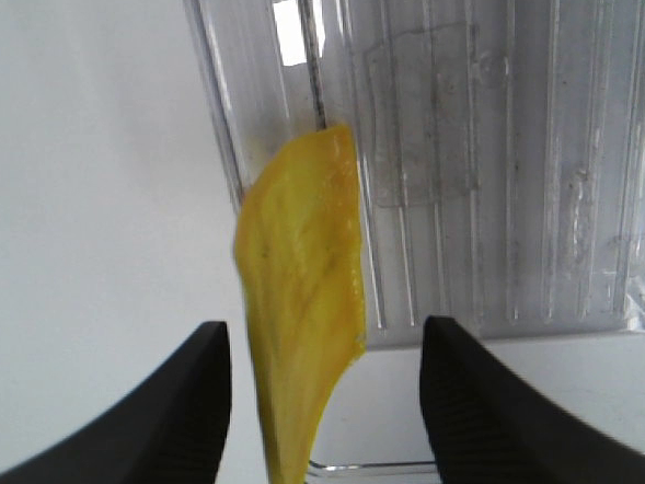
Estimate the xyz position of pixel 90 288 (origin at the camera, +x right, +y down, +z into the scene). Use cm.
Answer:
(-8.1, 1.6, 19.1)

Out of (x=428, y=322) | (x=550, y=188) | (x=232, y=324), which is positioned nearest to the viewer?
(x=428, y=322)

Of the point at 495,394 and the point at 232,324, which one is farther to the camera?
the point at 232,324

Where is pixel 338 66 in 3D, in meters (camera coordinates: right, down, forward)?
(0.005, -0.050, 0.150)

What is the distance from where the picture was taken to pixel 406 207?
169 mm

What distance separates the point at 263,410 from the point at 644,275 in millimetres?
128

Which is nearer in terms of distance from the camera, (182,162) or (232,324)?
(182,162)

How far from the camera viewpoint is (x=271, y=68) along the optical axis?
0.498ft

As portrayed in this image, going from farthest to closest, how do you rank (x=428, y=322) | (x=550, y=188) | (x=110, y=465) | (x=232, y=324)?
(x=232, y=324) → (x=550, y=188) → (x=428, y=322) → (x=110, y=465)

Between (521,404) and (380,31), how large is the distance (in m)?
0.10

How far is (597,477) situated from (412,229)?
11.2 centimetres

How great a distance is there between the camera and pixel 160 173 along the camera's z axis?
0.17 metres

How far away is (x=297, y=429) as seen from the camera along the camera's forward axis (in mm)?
143

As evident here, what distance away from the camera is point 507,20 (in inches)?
5.59

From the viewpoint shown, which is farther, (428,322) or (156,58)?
(156,58)

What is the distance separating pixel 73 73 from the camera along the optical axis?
6.16 inches

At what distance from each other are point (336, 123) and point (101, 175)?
0.08m

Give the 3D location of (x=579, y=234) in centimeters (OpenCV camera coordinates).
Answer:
(8.0, -0.2, 16.9)

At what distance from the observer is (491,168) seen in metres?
0.16

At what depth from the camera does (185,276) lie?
18.6 cm

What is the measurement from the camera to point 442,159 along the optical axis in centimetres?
16.1

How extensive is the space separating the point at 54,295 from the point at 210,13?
11.4 centimetres

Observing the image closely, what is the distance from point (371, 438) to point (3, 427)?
149 millimetres
